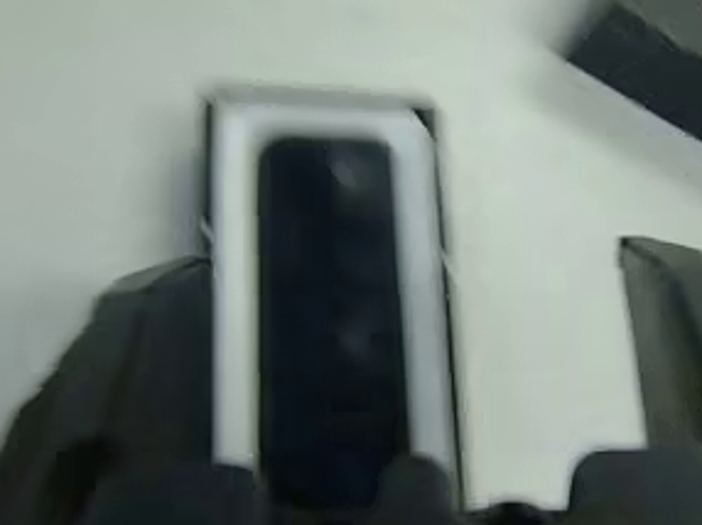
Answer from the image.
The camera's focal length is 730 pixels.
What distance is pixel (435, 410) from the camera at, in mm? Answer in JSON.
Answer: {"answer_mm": 136}
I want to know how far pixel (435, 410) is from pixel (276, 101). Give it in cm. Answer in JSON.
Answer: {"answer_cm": 6.8}
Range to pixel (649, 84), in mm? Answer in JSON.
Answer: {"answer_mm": 182}
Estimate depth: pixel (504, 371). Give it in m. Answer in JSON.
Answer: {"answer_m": 0.163}
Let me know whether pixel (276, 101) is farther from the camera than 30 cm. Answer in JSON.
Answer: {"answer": false}
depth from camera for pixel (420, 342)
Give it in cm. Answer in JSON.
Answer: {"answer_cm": 13.9}
